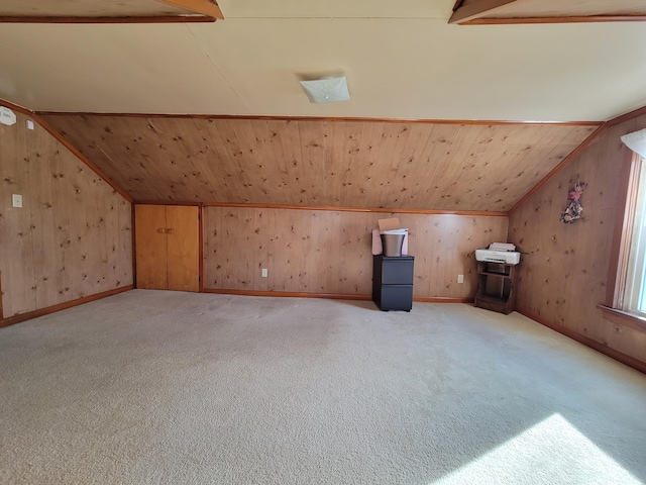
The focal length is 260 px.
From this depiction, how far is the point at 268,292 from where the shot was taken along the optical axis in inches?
148

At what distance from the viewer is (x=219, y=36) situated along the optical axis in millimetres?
1450

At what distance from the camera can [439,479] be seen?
1.06 metres

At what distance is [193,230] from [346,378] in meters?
3.10

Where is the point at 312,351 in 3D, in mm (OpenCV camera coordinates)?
(-88, 899, 2141)

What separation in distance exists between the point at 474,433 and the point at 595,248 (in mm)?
2219

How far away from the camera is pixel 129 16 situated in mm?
1344

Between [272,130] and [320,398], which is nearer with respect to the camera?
[320,398]

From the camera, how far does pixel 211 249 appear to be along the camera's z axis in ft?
12.6

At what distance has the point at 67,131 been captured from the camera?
111 inches

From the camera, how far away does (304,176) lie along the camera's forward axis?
3.15 meters

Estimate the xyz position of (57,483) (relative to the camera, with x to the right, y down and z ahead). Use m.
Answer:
(-1.04, 0.94, 1.01)

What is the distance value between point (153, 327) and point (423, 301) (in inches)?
128

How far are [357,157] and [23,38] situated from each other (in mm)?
2538

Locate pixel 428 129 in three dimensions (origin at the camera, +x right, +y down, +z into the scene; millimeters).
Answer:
(1019, -1087, 2494)

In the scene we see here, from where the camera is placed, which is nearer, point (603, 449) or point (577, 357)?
point (603, 449)

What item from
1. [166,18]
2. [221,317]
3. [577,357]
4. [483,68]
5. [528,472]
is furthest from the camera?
[221,317]

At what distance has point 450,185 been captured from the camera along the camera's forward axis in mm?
3146

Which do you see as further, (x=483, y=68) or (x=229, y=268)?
(x=229, y=268)

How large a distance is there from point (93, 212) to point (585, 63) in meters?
4.90

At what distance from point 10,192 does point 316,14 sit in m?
3.25

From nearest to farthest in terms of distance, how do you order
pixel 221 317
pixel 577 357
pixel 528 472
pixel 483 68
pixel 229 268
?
pixel 528 472
pixel 483 68
pixel 577 357
pixel 221 317
pixel 229 268

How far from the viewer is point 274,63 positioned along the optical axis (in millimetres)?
1670
